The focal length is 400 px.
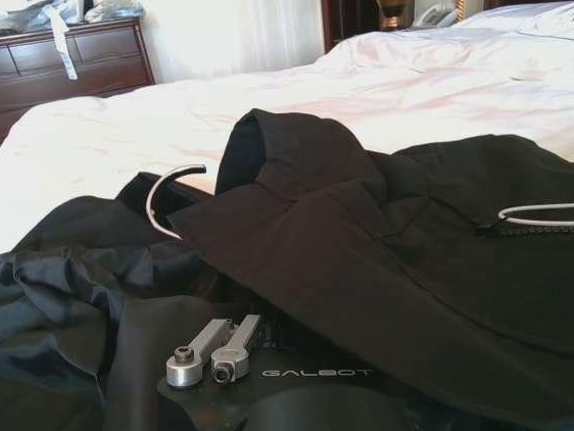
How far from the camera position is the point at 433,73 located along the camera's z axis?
91.8cm

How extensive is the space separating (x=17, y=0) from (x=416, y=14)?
2600 millimetres

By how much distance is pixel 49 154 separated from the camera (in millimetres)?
766

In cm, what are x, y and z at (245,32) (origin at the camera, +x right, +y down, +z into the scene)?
(-34.5, -152.8, 335.6)

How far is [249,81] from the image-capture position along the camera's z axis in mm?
1297

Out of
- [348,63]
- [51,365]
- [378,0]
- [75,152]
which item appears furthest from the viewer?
[378,0]

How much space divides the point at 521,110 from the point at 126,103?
104.7 cm

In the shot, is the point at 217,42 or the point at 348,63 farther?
the point at 217,42

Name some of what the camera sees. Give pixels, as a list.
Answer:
- curved metal hook (150,203)

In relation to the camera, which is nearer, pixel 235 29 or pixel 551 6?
pixel 551 6

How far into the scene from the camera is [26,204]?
529mm

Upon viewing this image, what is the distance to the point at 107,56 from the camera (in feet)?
8.474

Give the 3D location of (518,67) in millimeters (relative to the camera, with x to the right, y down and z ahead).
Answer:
(482, -308, 840)

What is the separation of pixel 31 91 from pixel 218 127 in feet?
7.600

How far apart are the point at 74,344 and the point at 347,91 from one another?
0.879 meters

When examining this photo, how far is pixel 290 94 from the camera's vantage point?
39.87 inches

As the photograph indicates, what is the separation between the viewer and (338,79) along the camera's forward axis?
113.5 centimetres

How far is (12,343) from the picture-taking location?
0.845ft
